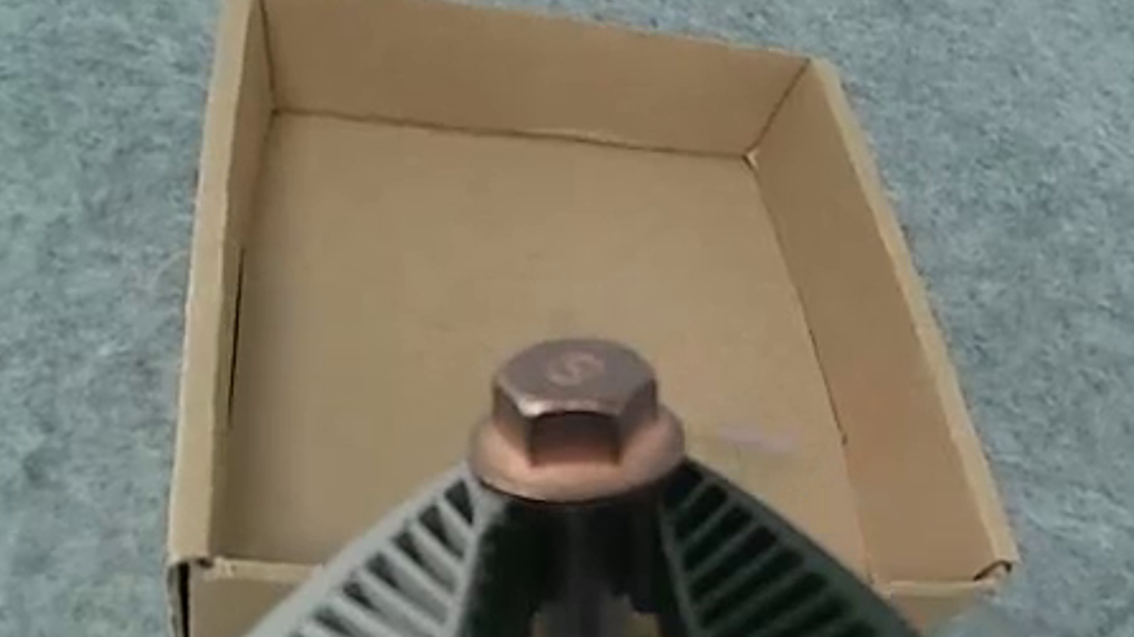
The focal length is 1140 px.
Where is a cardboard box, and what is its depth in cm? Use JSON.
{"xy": [447, 183], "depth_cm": 30.4}
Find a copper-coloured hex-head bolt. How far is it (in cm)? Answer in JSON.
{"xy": [577, 430], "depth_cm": 10.2}
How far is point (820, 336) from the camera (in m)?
0.300
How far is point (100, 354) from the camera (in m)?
0.245
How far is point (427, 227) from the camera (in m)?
0.293
